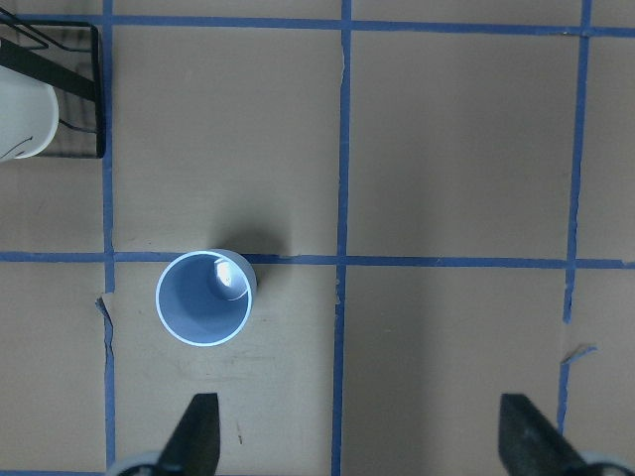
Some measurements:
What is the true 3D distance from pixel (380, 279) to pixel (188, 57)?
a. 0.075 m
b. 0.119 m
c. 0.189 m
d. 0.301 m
d
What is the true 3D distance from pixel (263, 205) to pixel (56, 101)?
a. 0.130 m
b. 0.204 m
b
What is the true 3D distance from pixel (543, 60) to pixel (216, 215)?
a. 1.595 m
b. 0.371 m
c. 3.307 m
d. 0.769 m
b
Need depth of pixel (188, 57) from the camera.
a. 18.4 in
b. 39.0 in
a
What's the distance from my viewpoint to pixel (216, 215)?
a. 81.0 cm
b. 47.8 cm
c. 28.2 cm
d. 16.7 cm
b
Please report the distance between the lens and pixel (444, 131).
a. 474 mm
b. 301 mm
a
